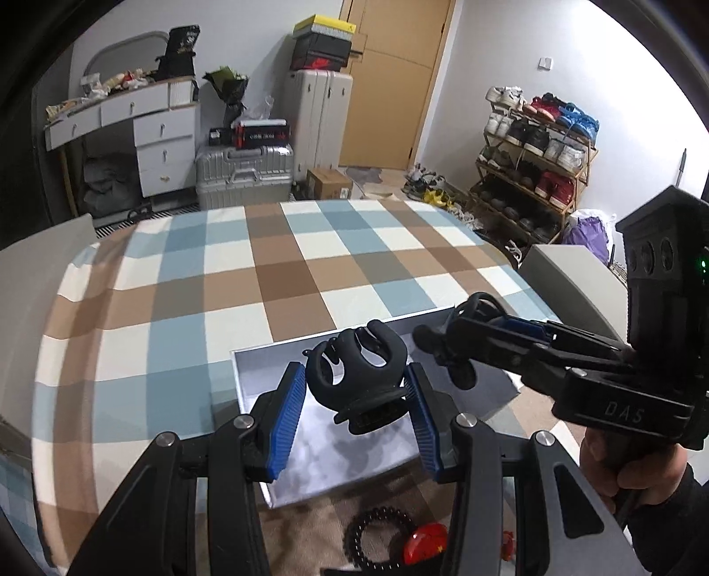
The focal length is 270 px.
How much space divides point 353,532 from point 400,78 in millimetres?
2417

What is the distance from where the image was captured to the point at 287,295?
0.291m

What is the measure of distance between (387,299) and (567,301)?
13.24 inches

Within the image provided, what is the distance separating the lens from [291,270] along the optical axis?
32.2cm

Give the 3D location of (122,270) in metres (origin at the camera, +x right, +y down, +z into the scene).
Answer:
(-0.304, -0.043, 0.260)

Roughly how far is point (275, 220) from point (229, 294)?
0.570 feet

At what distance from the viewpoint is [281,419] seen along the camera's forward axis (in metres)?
0.078

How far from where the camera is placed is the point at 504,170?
4.115ft

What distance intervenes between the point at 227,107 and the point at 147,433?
177.2 centimetres

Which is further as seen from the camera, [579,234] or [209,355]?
[579,234]

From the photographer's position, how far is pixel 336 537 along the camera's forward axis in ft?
0.440

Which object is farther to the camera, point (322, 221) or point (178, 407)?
point (322, 221)

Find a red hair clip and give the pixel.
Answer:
[425,542]

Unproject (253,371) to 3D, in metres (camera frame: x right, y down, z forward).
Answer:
(-0.070, 0.047, 0.176)

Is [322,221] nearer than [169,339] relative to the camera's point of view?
No

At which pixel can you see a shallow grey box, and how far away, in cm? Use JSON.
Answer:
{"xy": [309, 461], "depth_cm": 16.8}

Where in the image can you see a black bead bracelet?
(377, 540)

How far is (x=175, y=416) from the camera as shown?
6.71 inches

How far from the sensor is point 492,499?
0.045 meters

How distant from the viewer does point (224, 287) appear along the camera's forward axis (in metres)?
0.281
